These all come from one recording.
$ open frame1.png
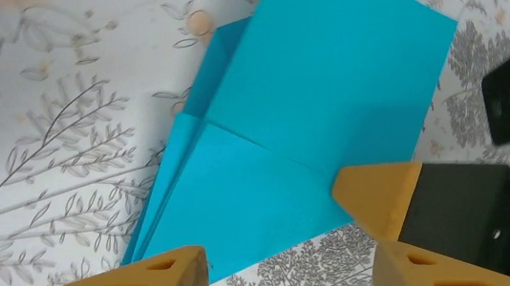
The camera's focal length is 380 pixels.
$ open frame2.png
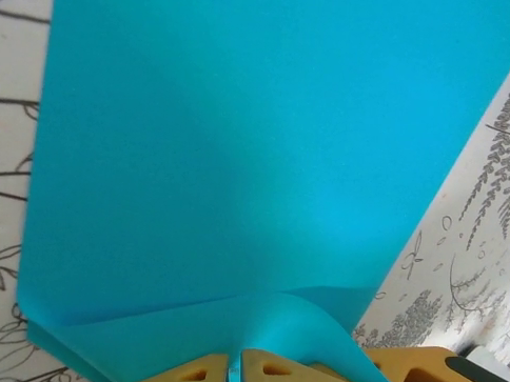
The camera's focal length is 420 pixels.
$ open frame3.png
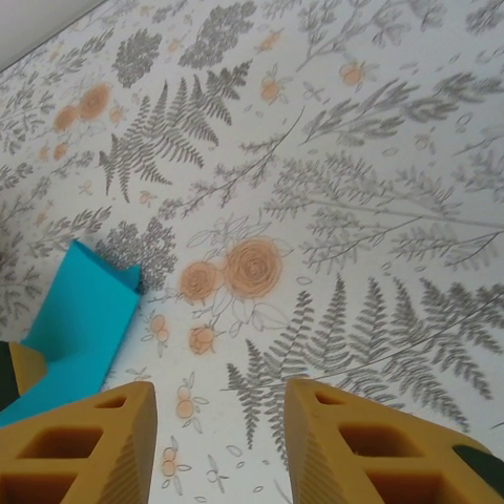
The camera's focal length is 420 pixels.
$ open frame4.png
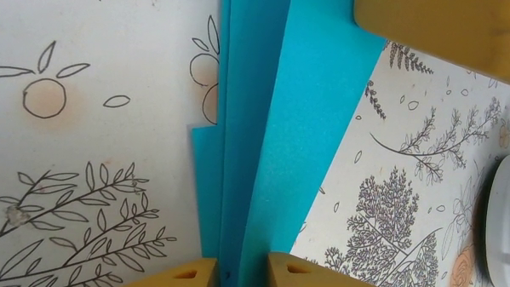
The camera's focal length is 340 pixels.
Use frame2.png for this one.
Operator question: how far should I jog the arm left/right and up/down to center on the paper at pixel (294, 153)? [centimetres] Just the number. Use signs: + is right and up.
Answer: 1.1, 4.8
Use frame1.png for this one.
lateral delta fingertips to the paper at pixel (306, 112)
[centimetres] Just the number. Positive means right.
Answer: 0.8
